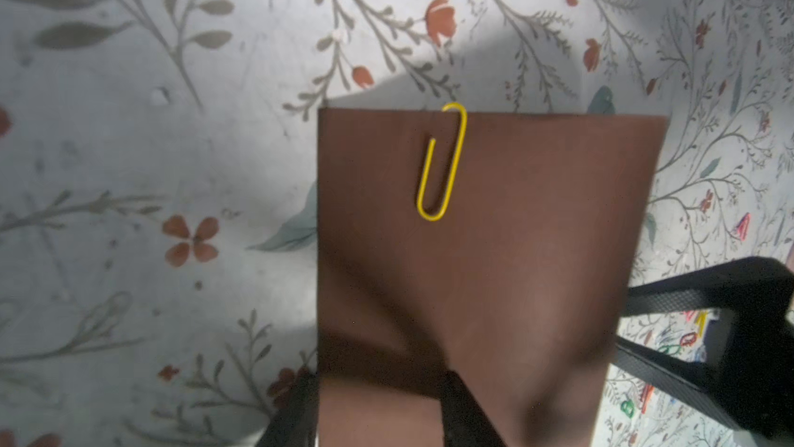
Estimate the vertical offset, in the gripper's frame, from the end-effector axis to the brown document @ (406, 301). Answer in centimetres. Up by 1.9 cm
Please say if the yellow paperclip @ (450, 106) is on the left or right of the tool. Right
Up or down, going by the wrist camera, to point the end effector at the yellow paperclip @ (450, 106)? Up
